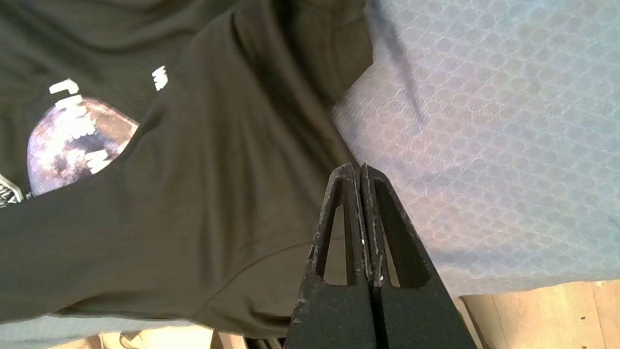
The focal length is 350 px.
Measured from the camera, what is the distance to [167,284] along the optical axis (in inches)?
9.59

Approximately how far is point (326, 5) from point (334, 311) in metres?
0.141

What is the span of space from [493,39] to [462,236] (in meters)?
0.102

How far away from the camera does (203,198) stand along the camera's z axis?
20.5cm

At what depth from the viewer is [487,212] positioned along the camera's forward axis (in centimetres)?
18.3

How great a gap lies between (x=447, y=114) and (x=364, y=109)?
0.136ft

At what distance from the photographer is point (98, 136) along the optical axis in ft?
0.757

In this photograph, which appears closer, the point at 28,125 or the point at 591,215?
the point at 591,215

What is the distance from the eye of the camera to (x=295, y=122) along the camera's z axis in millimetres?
177

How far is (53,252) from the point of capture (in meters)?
0.255

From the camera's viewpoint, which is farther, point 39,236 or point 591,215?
point 39,236

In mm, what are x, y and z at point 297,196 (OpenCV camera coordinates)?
(-7, 12, 189)

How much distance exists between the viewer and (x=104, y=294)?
0.264 meters

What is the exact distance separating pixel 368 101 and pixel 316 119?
1.17 inches

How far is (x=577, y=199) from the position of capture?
0.553 feet

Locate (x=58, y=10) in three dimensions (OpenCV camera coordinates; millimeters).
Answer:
(-133, -87, 193)

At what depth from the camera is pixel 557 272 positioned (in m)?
0.185

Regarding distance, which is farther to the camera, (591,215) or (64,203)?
(64,203)

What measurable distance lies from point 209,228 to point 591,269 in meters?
0.212

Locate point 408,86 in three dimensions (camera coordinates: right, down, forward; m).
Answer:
(0.049, -0.044, 0.174)

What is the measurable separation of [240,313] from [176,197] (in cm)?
9.4
